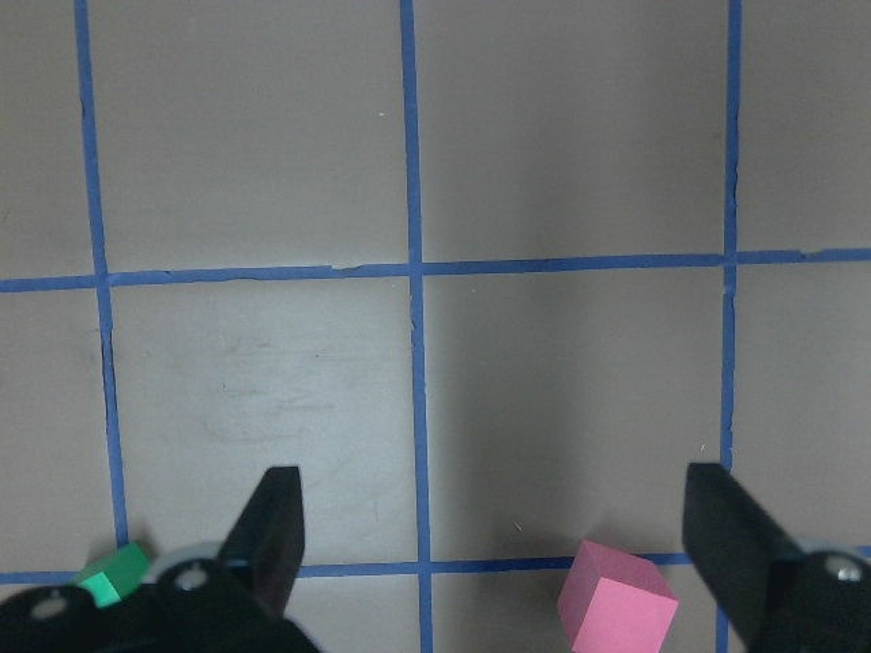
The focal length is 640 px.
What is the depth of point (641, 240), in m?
0.479
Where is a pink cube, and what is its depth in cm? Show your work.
Location: (618, 604)
Edges: (563, 590), (668, 626)
Apparent size = sqrt((668 - 563)**2 + (626 - 590)**2) = 111 px
True size ~ 7.9 cm
Depth = focal length * true size / apparent size = 640 * 7.9 / 111 = 45.5 cm
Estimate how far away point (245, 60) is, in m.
0.463
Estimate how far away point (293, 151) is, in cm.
47.0
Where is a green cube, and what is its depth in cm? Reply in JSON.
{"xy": [113, 577], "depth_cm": 45.8}
